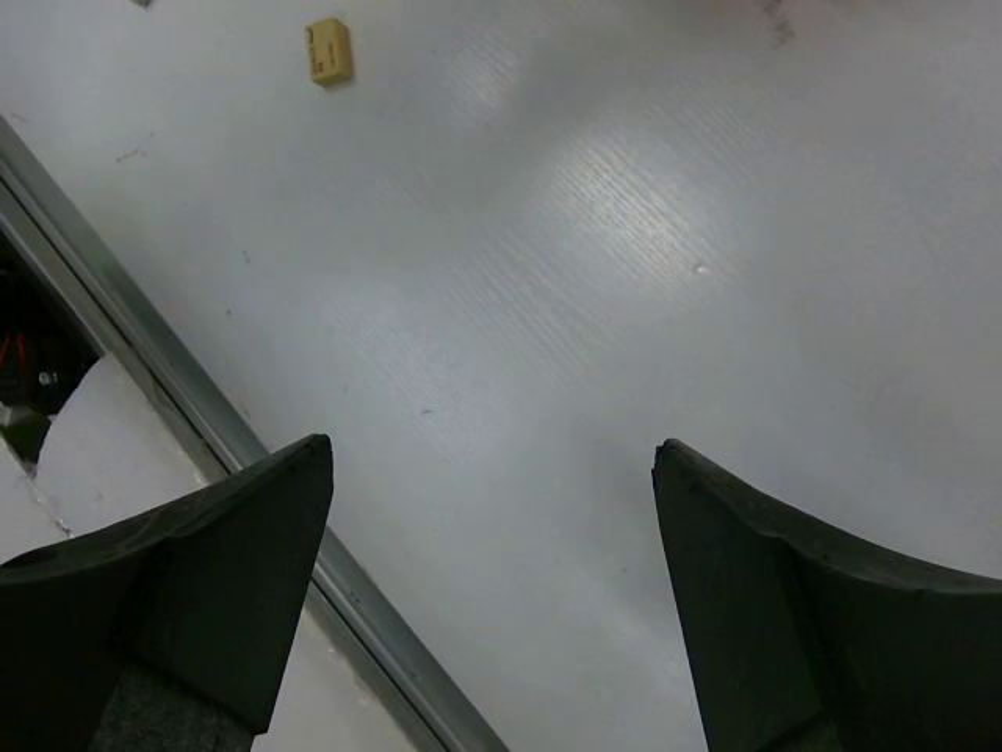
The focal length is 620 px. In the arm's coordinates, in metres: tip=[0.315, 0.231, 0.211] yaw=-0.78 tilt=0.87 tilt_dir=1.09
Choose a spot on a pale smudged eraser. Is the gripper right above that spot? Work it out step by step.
Pale smudged eraser: at (329, 46)
Where the gripper would land: (624, 389)
Gap right in the picture: about -0.173 m
Gap up in the picture: about 0.200 m
Picture right, in the arm's axes = (cos(yaw), sin(yaw)) = (cos(-0.78), sin(-0.78)) = (0.711, -0.703)
Picture up, in the arm's axes = (-sin(yaw), cos(yaw)) = (0.703, 0.711)
Move = gap right * picture right + gap up * picture up = -0.173 * (0.711, -0.703) + 0.200 * (0.703, 0.711) = (0.018, 0.264) m
Goal = tip + move = (0.315, 0.231) + (0.018, 0.264) = (0.333, 0.495) m
Distance to move = sqrt(0.018^2 + 0.264^2) = 0.265 m
Lined up (within 0.02 m)? 0.265 >= 0.02, so no
